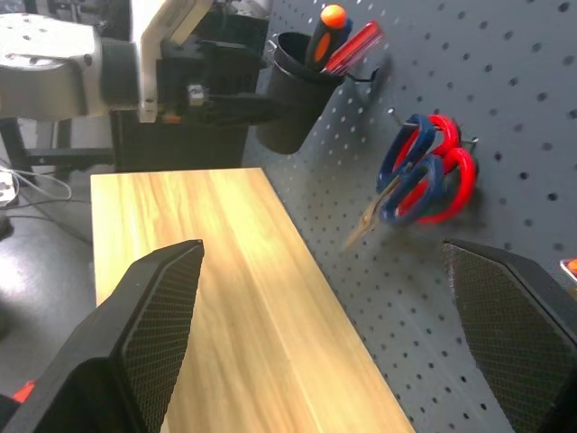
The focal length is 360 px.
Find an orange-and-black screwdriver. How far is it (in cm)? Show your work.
Location: (323, 44)
Endpoints: (314, 33), (338, 42)
Size in pixels = sqrt((338 - 314)^2 + (42 - 33)^2) = 26 px
Physical size ≈ 2.3 cm
Distance from the camera = focal length * physical size / size in pixels = 360 * 2.3 / 26 = 31.8 cm
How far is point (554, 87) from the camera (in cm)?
22.2
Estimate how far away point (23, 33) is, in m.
0.219
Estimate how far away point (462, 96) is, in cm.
28.0
